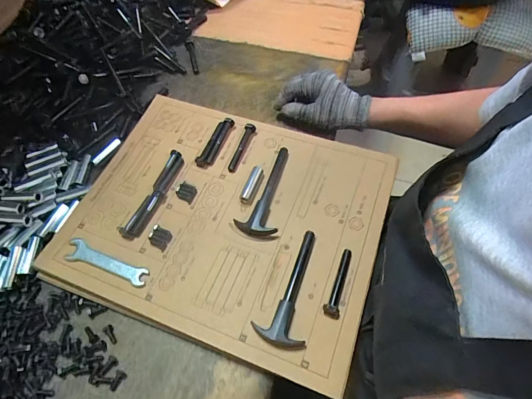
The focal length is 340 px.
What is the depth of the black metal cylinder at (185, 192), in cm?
44.1
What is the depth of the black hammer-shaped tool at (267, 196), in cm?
43.7
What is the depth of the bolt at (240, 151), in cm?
46.9
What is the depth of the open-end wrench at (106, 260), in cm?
40.0
